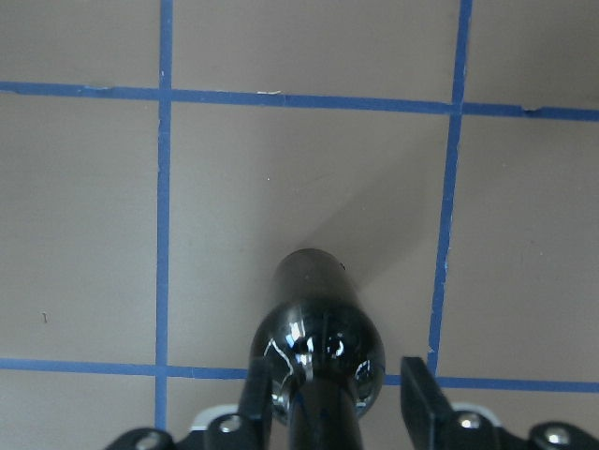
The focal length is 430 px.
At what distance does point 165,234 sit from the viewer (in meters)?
0.373

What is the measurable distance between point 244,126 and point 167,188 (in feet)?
0.278

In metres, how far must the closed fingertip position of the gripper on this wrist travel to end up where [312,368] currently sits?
0.027

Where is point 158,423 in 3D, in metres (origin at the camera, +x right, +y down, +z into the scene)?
(-0.132, 0.181, 0.394)

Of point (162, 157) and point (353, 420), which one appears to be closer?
point (353, 420)

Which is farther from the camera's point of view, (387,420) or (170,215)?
(387,420)

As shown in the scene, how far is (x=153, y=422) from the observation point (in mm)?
393

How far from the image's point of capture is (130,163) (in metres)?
0.365

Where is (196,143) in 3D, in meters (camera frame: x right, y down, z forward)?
(-0.090, -0.067, 0.363)

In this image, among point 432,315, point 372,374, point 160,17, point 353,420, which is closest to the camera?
point 353,420

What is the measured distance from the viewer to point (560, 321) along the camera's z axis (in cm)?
38.4

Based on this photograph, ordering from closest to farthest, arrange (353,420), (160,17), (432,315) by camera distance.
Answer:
(353,420) < (160,17) < (432,315)

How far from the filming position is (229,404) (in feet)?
1.285

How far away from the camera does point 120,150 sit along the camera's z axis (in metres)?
0.364

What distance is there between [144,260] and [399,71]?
268mm

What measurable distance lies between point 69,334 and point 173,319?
0.307 feet

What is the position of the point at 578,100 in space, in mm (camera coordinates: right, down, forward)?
(230, -103, 361)

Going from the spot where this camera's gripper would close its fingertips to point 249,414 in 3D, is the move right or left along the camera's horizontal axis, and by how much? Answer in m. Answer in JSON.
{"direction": "left", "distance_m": 0.027}

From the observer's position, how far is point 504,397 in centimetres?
39.3

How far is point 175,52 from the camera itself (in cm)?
35.4

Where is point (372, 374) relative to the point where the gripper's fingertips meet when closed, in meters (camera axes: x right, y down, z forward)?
(0.022, 0.014, 0.048)

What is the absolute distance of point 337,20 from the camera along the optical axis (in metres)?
0.352

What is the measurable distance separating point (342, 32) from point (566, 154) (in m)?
0.215

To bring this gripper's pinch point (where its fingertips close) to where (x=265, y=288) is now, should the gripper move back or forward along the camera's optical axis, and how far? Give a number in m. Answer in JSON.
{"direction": "forward", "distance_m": 0.218}

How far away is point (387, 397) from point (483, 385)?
0.286ft

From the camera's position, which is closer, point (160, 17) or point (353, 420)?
point (353, 420)

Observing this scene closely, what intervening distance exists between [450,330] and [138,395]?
28.6 centimetres
